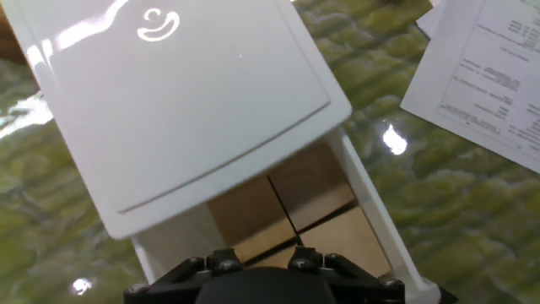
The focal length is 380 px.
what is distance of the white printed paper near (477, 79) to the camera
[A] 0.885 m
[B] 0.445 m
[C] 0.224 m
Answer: [B] 0.445 m
